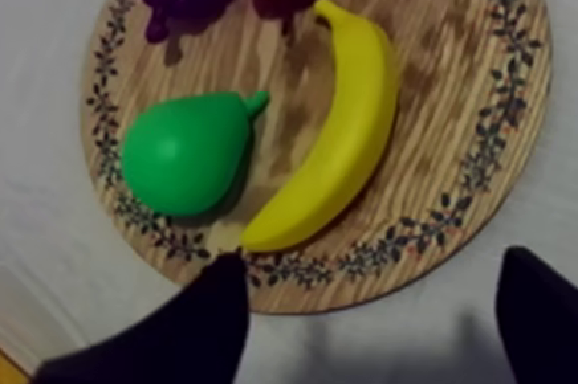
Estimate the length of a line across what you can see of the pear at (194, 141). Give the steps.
Actual size ≈ 7.3 cm
Edges: (194, 96), (194, 219)
Size in the image = 219 - 96 = 123 px
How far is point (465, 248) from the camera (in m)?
0.29
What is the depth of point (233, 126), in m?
0.30
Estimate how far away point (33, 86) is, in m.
0.39
